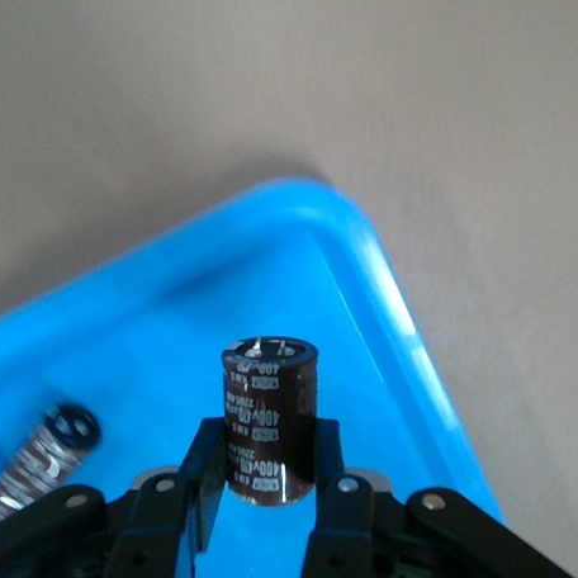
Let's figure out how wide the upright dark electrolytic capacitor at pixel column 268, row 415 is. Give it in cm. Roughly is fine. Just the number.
3
